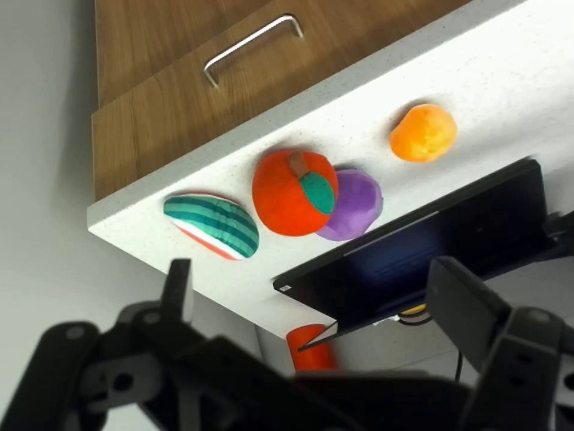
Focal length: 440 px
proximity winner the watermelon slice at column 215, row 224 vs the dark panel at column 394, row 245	watermelon slice
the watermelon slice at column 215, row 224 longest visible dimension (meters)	0.107
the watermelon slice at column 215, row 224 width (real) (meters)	0.052
